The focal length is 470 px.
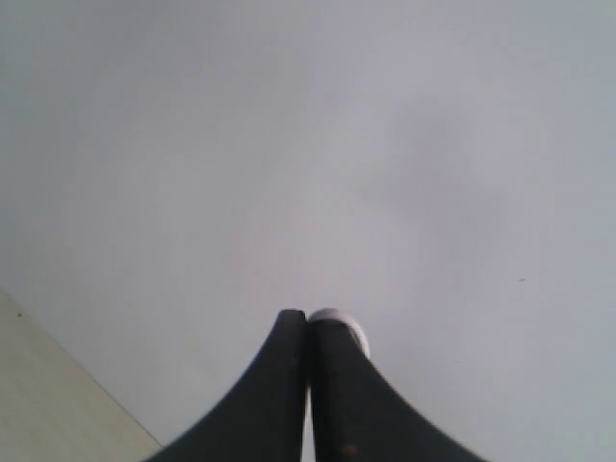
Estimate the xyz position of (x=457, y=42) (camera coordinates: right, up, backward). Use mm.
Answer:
(138, 155, -437)

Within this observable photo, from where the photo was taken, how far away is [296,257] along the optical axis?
574mm

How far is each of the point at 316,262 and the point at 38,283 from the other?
61.0cm

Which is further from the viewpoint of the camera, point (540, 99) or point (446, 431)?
point (446, 431)

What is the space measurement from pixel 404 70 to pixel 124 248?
0.508 m

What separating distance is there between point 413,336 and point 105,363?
22.51 inches

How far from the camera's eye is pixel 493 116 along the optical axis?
17.07 inches

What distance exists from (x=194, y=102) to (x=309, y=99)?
17.3 cm

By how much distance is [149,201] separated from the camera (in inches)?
27.26

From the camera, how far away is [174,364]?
73.3cm

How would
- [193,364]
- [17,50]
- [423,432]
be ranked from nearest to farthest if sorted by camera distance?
[423,432] < [193,364] < [17,50]

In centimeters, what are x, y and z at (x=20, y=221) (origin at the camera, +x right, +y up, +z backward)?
(-52.3, -1.8, -87.7)

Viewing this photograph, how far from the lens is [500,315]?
0.463m

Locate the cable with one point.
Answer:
(360, 337)

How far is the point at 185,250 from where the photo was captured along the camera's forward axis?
0.673 metres

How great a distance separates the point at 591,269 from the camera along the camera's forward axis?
417 mm

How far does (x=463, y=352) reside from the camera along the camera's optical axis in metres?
0.490

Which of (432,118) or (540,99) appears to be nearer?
(540,99)
